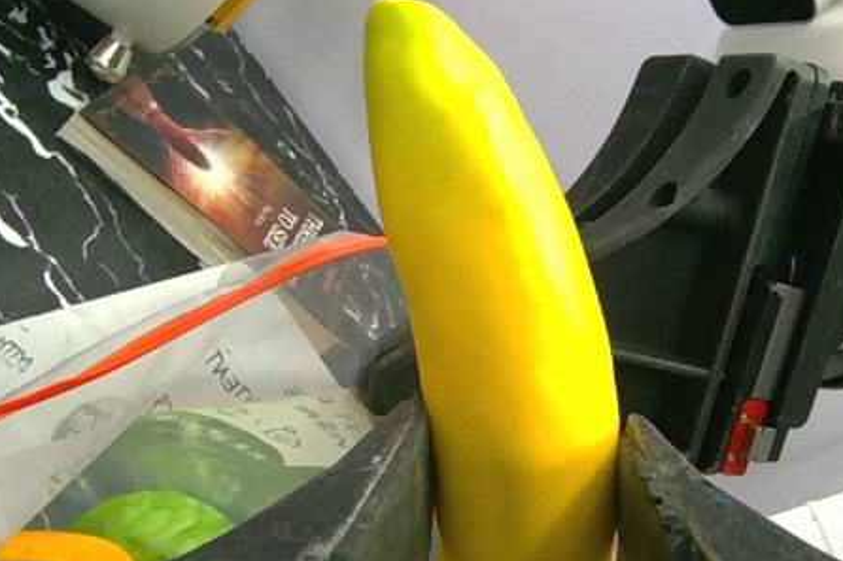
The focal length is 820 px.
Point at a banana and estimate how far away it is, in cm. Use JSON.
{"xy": [507, 325], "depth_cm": 12.1}
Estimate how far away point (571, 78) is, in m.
0.706
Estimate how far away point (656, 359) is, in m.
0.196
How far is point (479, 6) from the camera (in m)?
0.706
